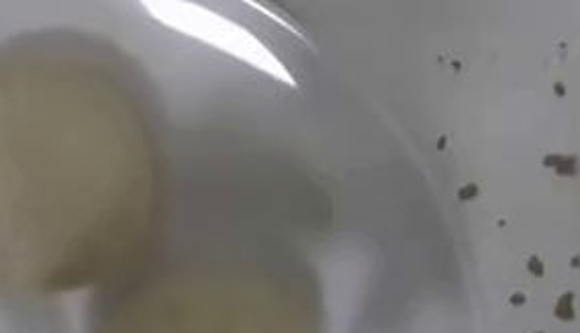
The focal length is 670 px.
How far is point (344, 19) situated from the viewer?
0.265 m

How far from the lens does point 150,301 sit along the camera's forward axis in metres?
0.234

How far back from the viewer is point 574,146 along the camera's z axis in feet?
0.924

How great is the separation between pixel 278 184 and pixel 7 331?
0.360 ft

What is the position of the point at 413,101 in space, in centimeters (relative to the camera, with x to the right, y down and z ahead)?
(4.5, -2.4, 26.8)

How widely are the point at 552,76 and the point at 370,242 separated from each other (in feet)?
0.327

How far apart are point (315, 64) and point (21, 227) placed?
0.116 metres

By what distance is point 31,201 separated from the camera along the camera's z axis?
0.700ft

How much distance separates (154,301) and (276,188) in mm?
60

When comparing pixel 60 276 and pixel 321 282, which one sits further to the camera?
pixel 321 282

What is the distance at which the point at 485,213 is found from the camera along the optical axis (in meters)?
0.270

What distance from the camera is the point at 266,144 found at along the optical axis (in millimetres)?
243

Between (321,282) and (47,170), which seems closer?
(47,170)

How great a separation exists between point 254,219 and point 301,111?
0.042m

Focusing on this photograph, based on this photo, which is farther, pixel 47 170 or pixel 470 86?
pixel 470 86

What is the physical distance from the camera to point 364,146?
0.814ft

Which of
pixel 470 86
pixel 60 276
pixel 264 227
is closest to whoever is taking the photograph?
pixel 60 276

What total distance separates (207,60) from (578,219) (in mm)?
157

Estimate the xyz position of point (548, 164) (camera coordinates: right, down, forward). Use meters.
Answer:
(0.098, 0.000, 0.278)

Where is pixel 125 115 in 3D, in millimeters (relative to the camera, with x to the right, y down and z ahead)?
(-57, -18, 229)

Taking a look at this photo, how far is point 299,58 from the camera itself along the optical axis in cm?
24.3

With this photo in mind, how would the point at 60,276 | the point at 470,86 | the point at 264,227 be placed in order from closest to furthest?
the point at 60,276 < the point at 264,227 < the point at 470,86

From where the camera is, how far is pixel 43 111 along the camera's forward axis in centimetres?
21.8
